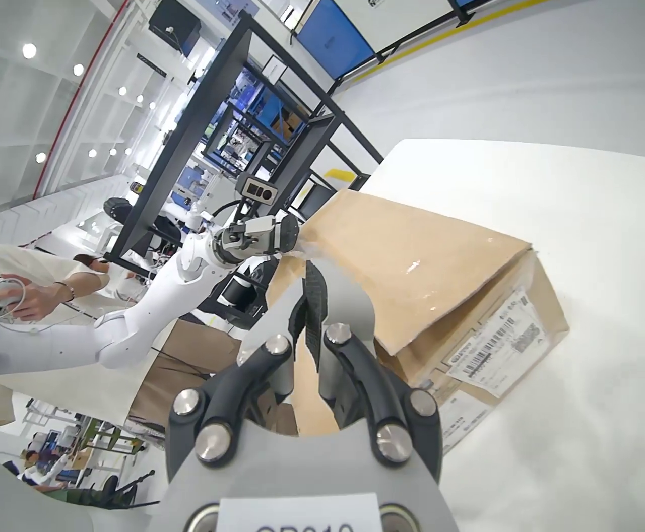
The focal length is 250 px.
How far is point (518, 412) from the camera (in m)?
0.233
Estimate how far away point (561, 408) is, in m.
0.209
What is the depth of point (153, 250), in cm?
159.7
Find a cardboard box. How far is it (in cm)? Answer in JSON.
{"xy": [466, 307], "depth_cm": 17.0}
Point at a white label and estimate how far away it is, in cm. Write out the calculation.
Location: (511, 340)
Opposite edges: (470, 383), (537, 315)
Size in the image = sqrt((537 - 470)**2 + (383 - 315)**2) = 95 px
Real size ~ 8.0 cm
Depth = focal length * real size / size in the image = 250 * 8.0 / 95 = 21.1 cm
